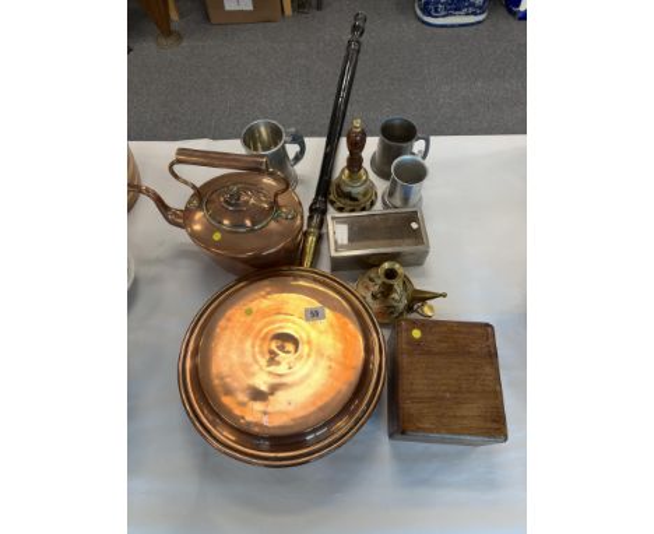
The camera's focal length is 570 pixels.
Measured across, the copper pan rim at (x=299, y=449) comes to 0.287 m.
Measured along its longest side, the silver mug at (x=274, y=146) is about 0.134 m.
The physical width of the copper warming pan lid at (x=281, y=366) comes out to 0.304 m.
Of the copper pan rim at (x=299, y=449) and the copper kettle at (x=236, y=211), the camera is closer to the copper pan rim.
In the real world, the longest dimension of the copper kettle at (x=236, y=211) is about 0.286 m.
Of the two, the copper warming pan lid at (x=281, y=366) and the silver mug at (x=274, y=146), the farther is the silver mug.
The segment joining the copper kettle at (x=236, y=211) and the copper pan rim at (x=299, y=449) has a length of 0.377 m.
